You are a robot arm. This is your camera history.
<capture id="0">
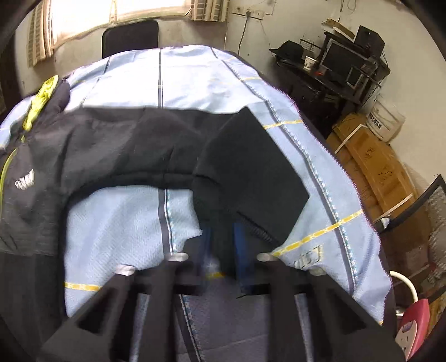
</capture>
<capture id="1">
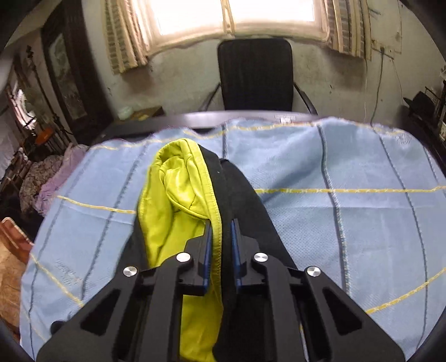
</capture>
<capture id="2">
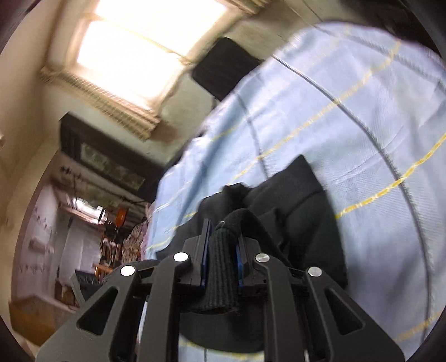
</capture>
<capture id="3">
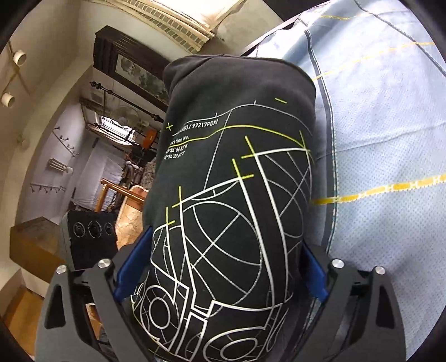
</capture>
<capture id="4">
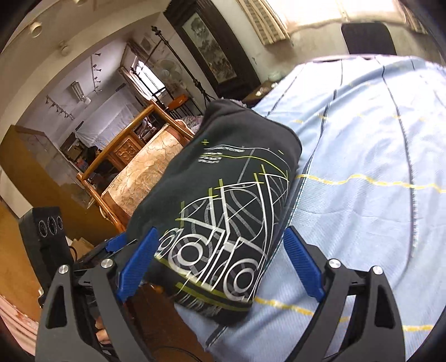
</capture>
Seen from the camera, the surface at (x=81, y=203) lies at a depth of 145.8 centimetres.
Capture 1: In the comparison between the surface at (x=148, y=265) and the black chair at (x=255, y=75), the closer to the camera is the surface at (x=148, y=265).
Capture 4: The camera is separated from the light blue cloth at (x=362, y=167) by 15.2 centimetres.
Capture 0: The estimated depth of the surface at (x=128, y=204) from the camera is 12.3 centimetres.
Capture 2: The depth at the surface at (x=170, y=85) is 116.6 centimetres.
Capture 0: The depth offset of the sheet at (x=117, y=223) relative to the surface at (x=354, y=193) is -4.6 centimetres.
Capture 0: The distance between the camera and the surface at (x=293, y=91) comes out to 119.3 centimetres.
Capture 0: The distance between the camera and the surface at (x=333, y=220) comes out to 13.5 centimetres.
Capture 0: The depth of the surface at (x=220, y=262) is 10.7 centimetres.
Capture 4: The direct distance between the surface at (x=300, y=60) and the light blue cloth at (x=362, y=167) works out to 153.8 centimetres.
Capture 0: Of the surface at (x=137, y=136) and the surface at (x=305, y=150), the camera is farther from the surface at (x=305, y=150).
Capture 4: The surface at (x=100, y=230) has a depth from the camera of 161.4 centimetres.
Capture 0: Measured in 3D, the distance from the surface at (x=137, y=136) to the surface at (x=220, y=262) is 14.2 centimetres.
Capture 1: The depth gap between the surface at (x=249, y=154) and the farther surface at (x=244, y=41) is 46.8 centimetres.
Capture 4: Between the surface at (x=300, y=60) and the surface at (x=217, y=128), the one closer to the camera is the surface at (x=217, y=128).
